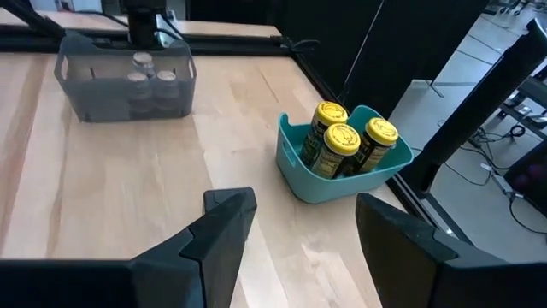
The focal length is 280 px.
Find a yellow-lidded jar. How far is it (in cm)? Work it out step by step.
Pixel: (343, 139)
Edge pixels: (322, 146), (349, 156)
Span in the image = sqrt((349 - 322)**2 + (156 - 146)**2) = 29 px
True span ~ 3.9 cm
Distance from the camera = focal length * true span / span in the image = 280 * 3.9 / 29 = 37.7 cm
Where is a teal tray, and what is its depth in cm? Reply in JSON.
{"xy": [316, 189], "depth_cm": 39.2}
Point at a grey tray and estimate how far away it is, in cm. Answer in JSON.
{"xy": [94, 68], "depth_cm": 49.6}
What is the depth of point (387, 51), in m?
1.65
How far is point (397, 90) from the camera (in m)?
1.96
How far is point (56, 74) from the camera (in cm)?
38.5
